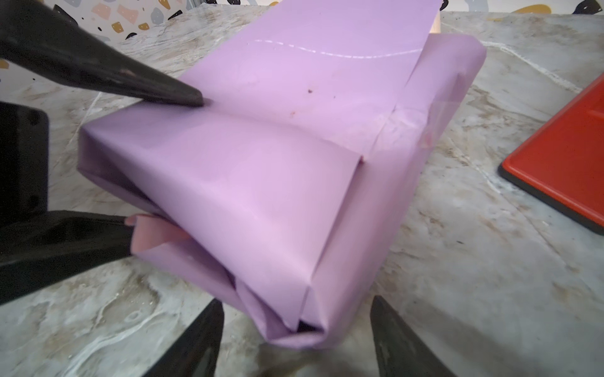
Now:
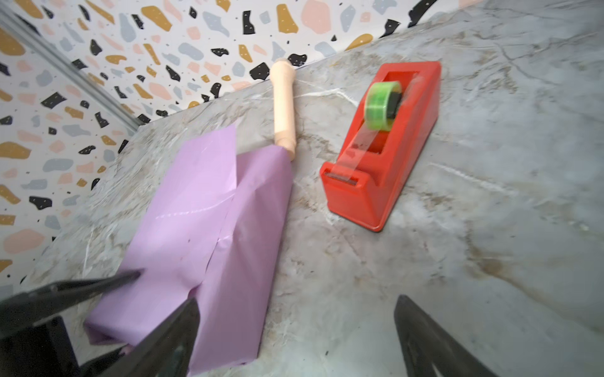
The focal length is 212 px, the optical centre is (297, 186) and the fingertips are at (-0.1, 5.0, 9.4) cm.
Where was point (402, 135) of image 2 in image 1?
out of view
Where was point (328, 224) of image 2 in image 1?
[492, 190]
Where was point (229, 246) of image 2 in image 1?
[420, 128]
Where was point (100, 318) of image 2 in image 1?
[117, 132]
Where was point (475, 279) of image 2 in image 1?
out of view
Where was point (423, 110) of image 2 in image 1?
out of view
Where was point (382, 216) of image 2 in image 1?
out of view
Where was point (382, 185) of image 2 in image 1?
out of view
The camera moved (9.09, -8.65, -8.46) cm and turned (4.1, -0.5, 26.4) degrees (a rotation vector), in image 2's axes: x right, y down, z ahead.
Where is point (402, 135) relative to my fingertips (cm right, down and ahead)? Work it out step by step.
Match in image 1: out of view, so can't triangulate
Estimated depth: about 18.0 cm
Right of the camera: about 8.9 cm
Down from the camera: about -4.1 cm
From the fingertips = (right, down, depth) - fingertips = (8.9, -4.1, 18.0) - (-0.1, 5.0, 9.4) = (9.0, -9.1, 8.6) cm
Would the fingertips close on that exact spot? no
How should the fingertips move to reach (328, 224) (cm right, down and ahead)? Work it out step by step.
Match in image 1: (492, 190)
Lens distortion: small
Corrected for the turn = (492, 190) rotated by (-4.1, 0.5, -26.4) degrees = (478, 117)
Parallax in x = 478 - 328 = 150 px
Pixels from centre = 478 - 297 = 181 px
Depth = (focal length * move right - pixels from centre * move ahead) / parallax = (212 * 9.09 - 181 * (-8.46)) / 150 = (1927.08 - (-1531.26)) / 150 = 3458.34 / 150 = 23.1 cm
Right of the camera: about 3.4 cm
Down from the camera: about 3.8 cm
From the fingertips = (right, down, depth) - fingertips = (3.4, 3.8, 23.1) - (-0.1, 5.0, 9.4) = (3.5, -1.2, 13.7) cm
Would the fingertips close on that exact spot? no
